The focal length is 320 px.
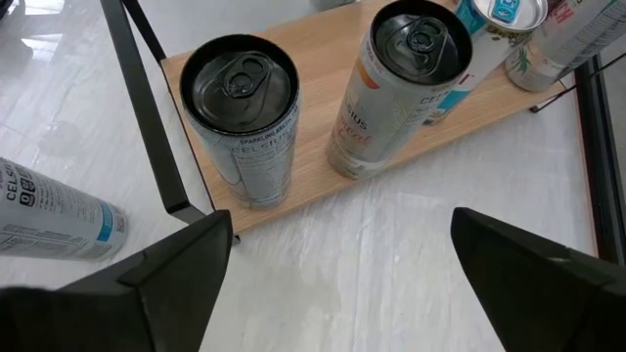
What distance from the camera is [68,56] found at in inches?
14.48

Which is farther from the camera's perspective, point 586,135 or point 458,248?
point 586,135

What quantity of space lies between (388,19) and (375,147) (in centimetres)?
9.1

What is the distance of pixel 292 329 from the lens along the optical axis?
296 mm

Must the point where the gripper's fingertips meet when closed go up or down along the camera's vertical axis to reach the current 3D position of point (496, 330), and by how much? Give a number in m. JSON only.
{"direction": "down", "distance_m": 0.025}

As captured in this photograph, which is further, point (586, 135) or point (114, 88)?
point (586, 135)

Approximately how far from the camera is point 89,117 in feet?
1.13

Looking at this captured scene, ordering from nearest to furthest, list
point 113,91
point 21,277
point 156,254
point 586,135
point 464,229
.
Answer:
point 156,254 → point 464,229 → point 21,277 → point 113,91 → point 586,135

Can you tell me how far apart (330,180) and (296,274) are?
99 millimetres

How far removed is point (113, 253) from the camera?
298 mm

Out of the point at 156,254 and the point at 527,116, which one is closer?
the point at 156,254

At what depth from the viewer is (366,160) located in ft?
0.85

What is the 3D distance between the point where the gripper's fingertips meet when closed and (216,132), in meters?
0.07

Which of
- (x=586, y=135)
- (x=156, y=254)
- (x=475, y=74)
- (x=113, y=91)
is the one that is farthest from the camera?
(x=586, y=135)

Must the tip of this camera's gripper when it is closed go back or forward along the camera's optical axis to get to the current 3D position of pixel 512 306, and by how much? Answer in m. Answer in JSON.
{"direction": "back", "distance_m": 0.028}

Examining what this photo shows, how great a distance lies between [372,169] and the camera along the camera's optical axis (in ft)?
0.92

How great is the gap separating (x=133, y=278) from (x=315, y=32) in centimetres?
34.0

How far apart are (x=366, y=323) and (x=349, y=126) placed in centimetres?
19.3

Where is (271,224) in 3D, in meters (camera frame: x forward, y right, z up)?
(0.326, -0.042, -0.048)

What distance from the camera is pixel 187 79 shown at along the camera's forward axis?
14.3 centimetres

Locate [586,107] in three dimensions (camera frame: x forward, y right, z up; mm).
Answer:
(407, 355, 91)

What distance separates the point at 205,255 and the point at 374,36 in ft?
0.45

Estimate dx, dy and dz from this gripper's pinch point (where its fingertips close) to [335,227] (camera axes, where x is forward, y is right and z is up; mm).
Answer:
(221, 14, -34)

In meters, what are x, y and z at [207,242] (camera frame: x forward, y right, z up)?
(0.084, -0.028, -0.017)

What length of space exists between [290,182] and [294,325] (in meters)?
0.14

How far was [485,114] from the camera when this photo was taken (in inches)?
13.24

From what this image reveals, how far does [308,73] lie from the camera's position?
0.33 meters
